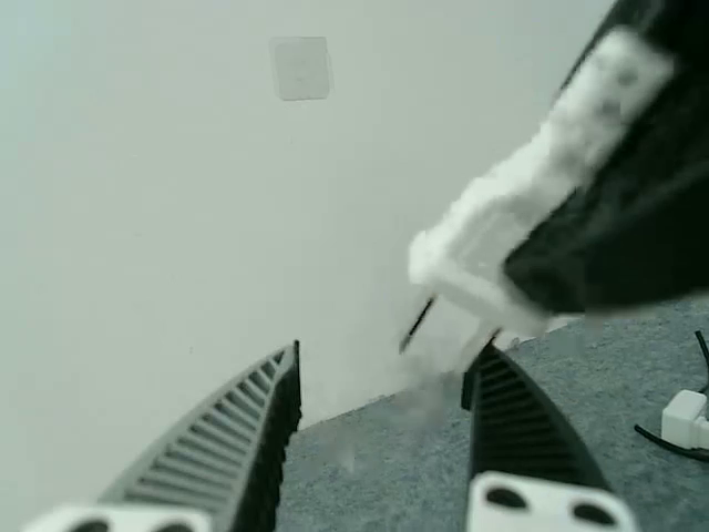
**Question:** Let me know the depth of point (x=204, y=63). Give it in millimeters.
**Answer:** 459 mm

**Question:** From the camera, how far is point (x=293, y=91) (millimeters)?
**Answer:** 492 mm

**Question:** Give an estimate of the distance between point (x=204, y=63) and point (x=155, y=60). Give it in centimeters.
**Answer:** 4.2 cm

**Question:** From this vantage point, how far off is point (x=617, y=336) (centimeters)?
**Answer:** 59.8 cm

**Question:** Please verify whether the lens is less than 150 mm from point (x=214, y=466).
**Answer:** yes

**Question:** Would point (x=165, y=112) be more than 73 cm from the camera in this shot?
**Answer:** no

